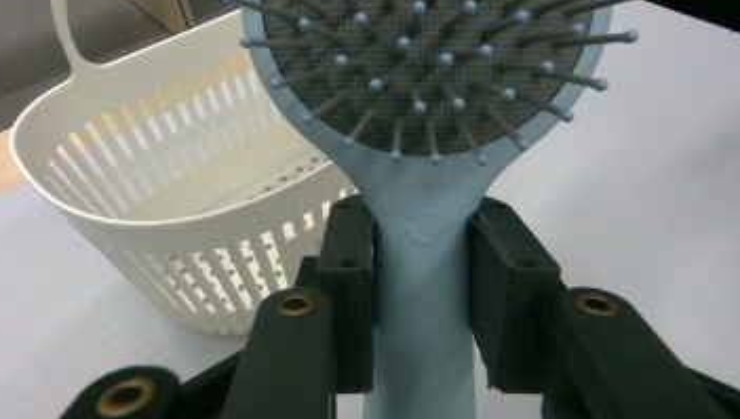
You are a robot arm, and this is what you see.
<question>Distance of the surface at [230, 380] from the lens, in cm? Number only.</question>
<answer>6.9</answer>
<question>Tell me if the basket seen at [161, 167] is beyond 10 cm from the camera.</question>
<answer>Yes.</answer>
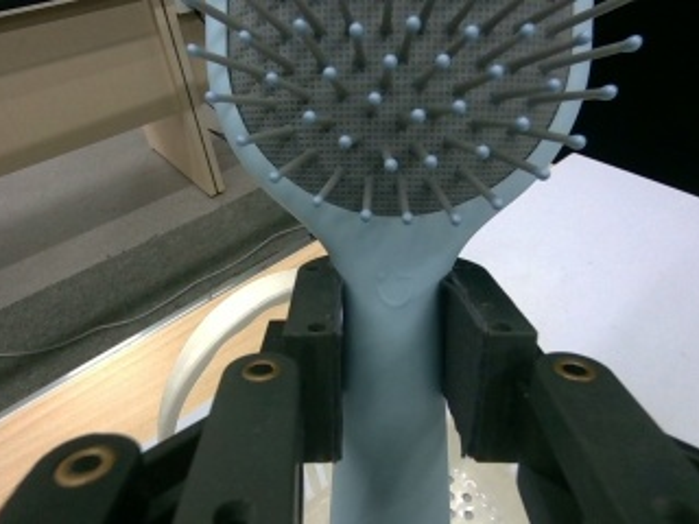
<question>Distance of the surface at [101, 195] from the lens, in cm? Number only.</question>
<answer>178.4</answer>
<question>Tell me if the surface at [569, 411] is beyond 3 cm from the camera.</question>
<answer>Yes.</answer>
